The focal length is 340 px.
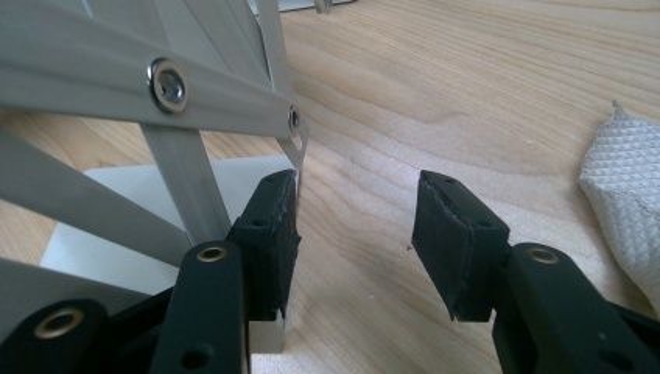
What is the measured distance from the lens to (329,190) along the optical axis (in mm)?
154

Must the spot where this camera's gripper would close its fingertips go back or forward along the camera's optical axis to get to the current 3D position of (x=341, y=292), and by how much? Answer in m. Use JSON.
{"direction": "forward", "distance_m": 0.020}

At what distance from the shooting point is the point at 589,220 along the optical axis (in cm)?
12.4

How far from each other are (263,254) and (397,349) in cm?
7.3

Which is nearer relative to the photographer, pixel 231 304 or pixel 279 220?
pixel 231 304

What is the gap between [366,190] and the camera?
149 millimetres

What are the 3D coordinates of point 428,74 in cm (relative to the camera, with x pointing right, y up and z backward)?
(5.0, 5.7, -16.9)

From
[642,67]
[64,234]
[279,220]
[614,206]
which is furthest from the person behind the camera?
[64,234]

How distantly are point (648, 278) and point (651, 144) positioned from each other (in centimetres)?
5.5

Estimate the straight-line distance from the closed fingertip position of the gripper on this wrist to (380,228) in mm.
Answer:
32

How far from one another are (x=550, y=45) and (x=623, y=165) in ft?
0.222

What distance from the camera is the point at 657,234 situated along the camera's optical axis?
112 millimetres

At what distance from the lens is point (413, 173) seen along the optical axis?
0.148 metres

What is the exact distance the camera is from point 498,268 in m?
0.072

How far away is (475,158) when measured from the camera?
14.4 cm

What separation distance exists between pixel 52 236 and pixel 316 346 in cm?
15.7

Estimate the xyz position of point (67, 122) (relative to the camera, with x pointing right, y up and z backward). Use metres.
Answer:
(-0.170, 0.042, -0.219)

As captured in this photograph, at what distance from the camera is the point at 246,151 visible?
0.174 m

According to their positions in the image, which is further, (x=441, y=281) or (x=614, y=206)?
(x=614, y=206)

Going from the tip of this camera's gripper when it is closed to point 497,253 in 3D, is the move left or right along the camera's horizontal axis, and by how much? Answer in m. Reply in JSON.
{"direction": "right", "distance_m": 0.028}

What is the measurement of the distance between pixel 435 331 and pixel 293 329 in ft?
0.173

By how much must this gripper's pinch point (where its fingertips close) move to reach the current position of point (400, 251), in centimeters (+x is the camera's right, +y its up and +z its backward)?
(1.9, -1.9, -2.2)

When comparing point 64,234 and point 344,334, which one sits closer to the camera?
point 344,334

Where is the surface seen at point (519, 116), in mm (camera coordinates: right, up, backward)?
(83, 31, -148)

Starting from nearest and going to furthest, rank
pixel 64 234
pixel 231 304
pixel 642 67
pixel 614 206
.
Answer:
pixel 231 304
pixel 614 206
pixel 642 67
pixel 64 234

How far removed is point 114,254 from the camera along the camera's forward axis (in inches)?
6.50

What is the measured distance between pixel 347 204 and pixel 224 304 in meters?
0.096
